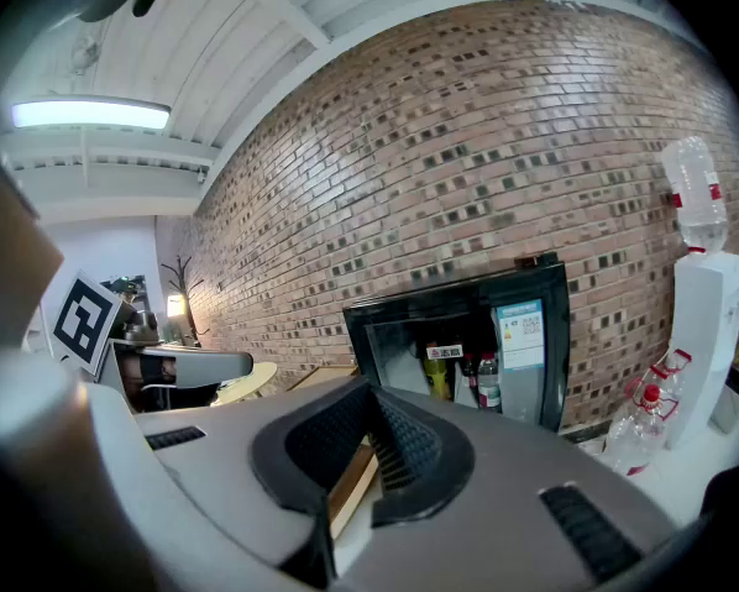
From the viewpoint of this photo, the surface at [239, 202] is 119.9 cm away.
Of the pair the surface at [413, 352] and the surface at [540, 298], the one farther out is the surface at [413, 352].
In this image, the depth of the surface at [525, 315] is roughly 22.3 cm.
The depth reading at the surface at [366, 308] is 35.1 cm.
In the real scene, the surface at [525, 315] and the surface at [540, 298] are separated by 3.3 cm, point to point.
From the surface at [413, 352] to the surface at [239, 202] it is 161.8 cm.
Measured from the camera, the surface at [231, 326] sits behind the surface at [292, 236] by 63.6 cm.
